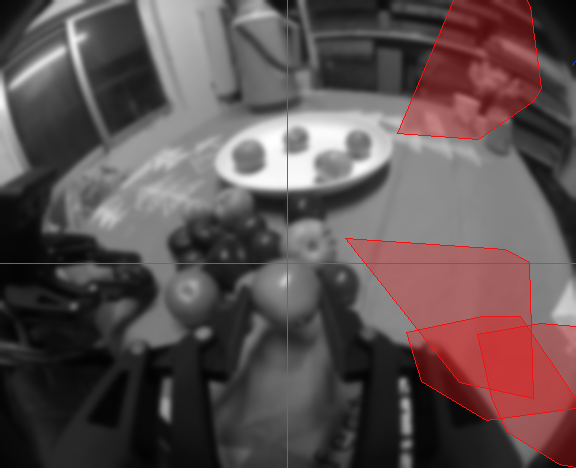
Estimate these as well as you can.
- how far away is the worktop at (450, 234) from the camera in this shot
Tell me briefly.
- It's roughly 180 millimeters from the lens.
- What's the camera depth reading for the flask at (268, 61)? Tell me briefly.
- The camera is 434 millimeters from the flask at (268, 61).
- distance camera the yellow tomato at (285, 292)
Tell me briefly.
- 103 millimeters or so.
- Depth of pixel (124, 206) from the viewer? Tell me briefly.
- That's 348 millimeters.
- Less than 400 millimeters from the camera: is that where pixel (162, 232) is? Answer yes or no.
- yes
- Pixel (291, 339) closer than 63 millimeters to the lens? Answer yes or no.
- no
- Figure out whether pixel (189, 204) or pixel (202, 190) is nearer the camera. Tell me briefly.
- Pixel (189, 204).
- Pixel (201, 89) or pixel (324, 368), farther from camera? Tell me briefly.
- Pixel (201, 89) is further.
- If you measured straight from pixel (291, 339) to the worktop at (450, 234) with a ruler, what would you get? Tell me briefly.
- It comes to 185 millimeters.
